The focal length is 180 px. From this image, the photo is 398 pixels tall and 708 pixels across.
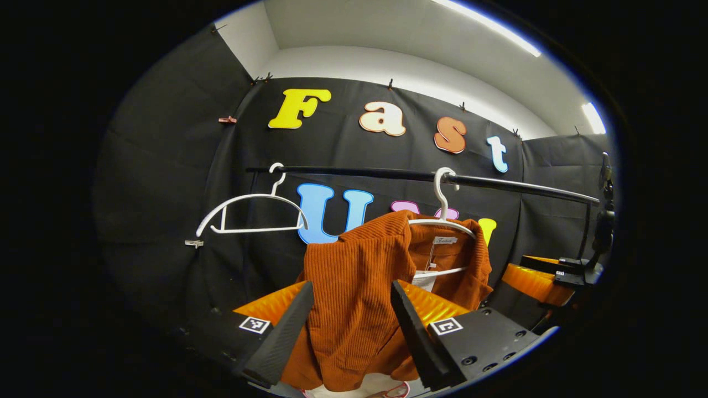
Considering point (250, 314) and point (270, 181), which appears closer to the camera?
point (250, 314)

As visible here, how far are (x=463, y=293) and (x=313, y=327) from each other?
26.4 cm

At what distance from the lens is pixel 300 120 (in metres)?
0.779

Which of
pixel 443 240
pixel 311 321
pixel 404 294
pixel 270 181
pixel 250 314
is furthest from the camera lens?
pixel 270 181

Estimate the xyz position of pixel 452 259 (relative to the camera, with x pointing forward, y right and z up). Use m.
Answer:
(0.269, 0.178, -0.117)

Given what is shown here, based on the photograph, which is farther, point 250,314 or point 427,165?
point 427,165

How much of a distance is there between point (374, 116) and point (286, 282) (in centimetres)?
100.9

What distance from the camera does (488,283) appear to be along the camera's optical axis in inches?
29.12

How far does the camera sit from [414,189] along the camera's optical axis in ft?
2.506

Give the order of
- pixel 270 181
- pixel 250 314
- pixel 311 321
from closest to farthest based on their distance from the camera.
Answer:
pixel 250 314 → pixel 311 321 → pixel 270 181

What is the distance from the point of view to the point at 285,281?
0.704 meters

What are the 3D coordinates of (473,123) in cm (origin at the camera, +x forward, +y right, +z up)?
(80.0, 73.7, 55.2)

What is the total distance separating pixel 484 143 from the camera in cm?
77.8

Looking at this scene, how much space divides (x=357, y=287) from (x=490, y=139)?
1.157 metres

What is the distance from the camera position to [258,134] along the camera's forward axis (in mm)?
757

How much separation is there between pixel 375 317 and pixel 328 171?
297mm

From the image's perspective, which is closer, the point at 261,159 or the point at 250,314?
the point at 250,314

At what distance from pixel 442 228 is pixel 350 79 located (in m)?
1.070

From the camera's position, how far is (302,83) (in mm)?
811

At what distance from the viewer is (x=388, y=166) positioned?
777mm

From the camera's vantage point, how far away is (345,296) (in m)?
0.174

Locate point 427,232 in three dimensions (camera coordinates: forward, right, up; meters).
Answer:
(0.251, 0.113, -0.052)

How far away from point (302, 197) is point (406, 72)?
1517 mm
